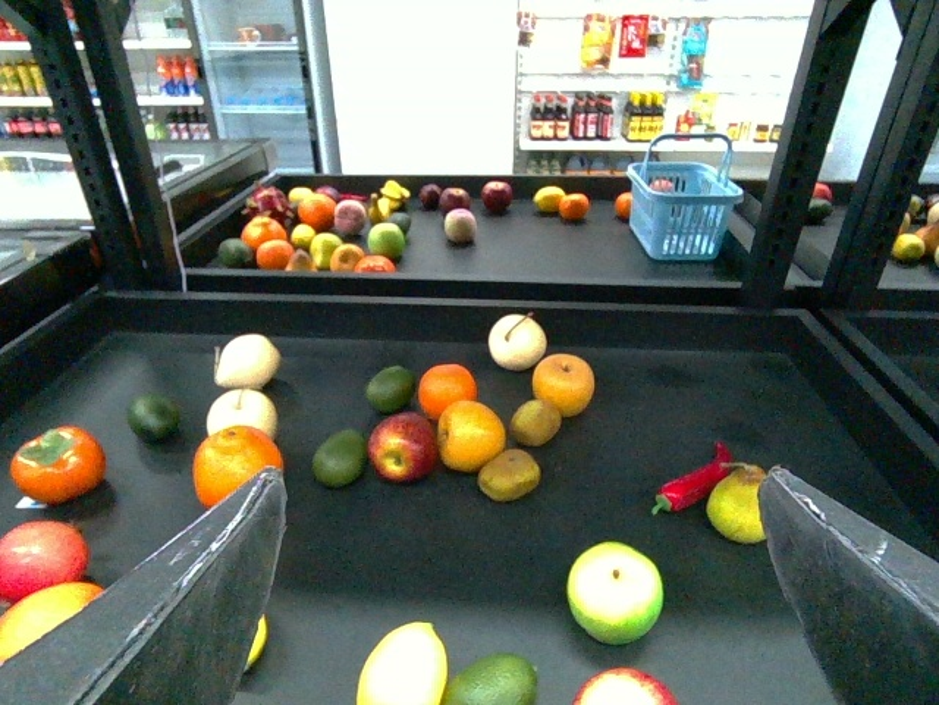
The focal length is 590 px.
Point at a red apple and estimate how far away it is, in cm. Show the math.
Location: (401, 448)
Edge pixels: (368, 456), (435, 439)
Apparent size = √((435 - 368)² + (456 - 439)²) = 69 px
Physical size ≈ 7.9 cm
Depth = focal length × physical size / apparent size = 590 × 7.9 / 69 = 67.6 cm
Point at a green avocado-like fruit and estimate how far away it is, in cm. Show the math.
Location: (498, 682)
Edge pixels: (451, 679), (537, 679)
Apparent size = 537 - 451 = 86 px
Physical size ≈ 6.8 cm
Depth = focal length × physical size / apparent size = 590 × 6.8 / 86 = 46.7 cm
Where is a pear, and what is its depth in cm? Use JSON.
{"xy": [738, 501], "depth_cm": 59.2}
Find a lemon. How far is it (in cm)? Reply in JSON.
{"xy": [404, 663], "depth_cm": 44.6}
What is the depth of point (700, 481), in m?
0.662
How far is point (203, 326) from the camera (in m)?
0.994
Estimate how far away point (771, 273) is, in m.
0.940
